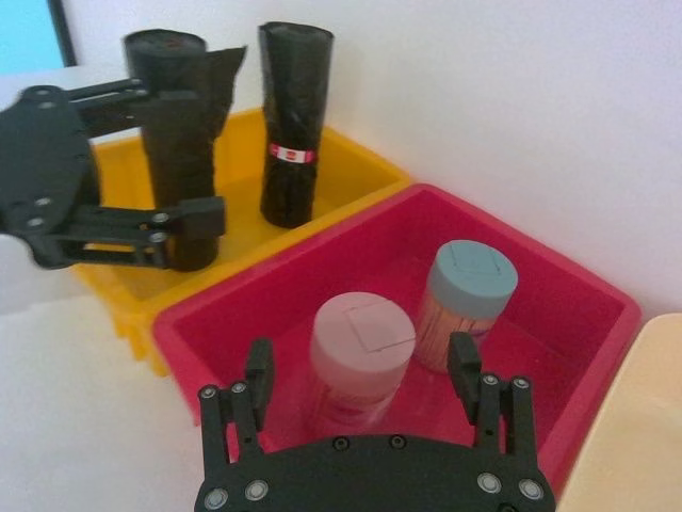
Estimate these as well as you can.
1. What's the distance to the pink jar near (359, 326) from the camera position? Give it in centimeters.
20.1 centimeters
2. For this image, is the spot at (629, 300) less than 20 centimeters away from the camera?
no
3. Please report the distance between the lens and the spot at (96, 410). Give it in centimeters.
23.9 centimeters
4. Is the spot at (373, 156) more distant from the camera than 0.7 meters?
no
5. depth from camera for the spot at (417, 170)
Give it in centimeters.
35.6 centimeters
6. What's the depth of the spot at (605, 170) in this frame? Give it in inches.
10.5 inches
